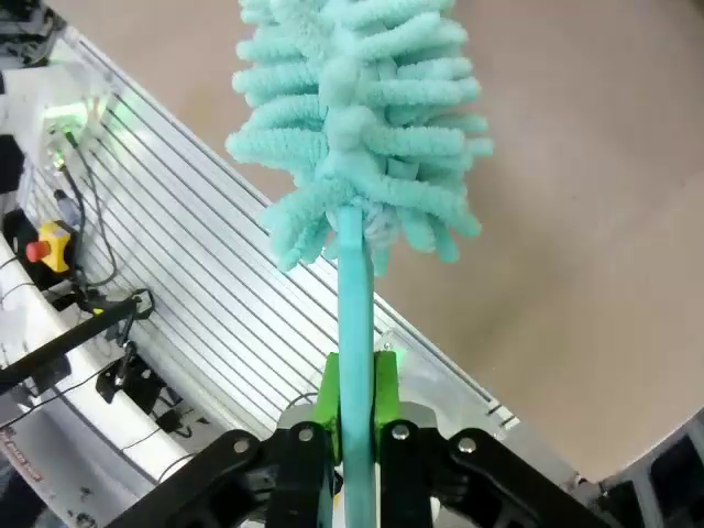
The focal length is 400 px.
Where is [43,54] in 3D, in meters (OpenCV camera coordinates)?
(-0.603, -0.425, 0.521)

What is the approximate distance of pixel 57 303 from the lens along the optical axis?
2.158 feet

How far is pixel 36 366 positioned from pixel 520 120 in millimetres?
551

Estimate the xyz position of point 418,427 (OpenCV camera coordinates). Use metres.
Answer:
(0.018, 0.043, 0.103)

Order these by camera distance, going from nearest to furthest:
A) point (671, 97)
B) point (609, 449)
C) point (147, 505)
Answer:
1. point (147, 505)
2. point (671, 97)
3. point (609, 449)

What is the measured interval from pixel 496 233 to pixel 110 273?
2.191ft

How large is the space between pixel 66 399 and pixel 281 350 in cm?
56.1

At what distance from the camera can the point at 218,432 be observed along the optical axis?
69.6 cm

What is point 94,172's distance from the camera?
23.30 inches

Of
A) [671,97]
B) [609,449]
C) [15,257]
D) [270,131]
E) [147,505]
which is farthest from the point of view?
[15,257]

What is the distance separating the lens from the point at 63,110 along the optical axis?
1.638 ft

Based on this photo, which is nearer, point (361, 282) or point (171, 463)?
point (361, 282)

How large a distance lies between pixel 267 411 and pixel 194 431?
16.4 centimetres

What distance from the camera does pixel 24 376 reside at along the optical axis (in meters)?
0.33

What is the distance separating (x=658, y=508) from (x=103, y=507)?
1736 mm

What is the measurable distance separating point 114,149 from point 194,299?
0.959 feet

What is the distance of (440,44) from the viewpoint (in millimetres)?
93

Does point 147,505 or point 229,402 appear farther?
point 229,402

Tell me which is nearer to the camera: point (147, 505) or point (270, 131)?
point (147, 505)

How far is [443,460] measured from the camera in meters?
0.10

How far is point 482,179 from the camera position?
30.0 cm

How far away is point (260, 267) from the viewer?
0.55 m

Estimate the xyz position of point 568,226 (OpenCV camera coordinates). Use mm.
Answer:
(175, -37, 289)
